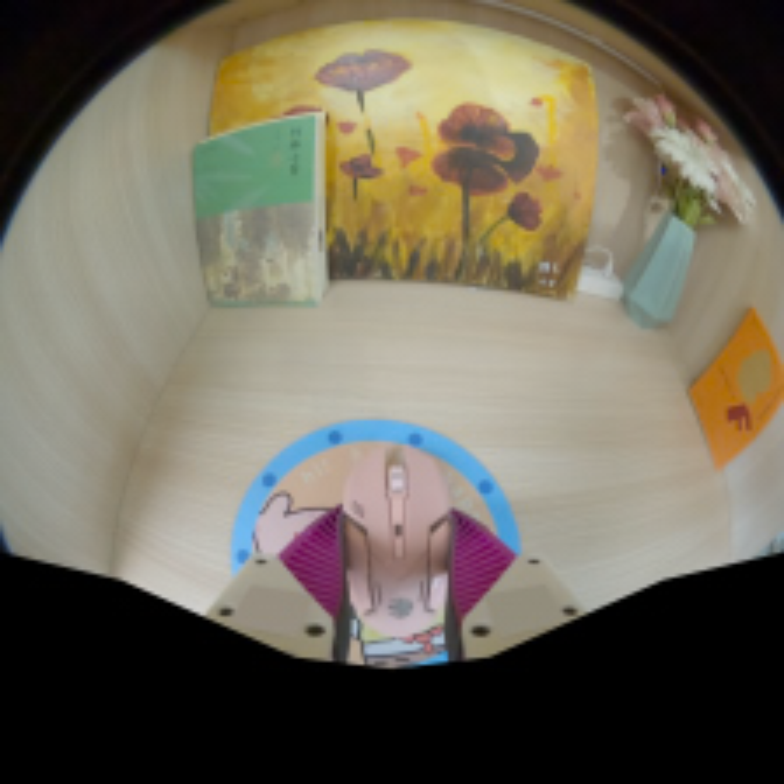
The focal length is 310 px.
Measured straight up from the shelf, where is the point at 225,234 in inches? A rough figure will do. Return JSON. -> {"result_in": 4}
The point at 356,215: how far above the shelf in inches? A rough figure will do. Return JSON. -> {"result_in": 4}
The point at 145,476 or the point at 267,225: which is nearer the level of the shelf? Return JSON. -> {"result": "point at 145,476"}
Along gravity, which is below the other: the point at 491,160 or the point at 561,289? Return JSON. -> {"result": "point at 561,289"}
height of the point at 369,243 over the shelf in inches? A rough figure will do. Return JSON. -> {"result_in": 2}
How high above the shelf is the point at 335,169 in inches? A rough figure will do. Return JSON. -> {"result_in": 6}
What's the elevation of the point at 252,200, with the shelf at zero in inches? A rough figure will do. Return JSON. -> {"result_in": 5}
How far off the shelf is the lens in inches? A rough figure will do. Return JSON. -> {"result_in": 9}
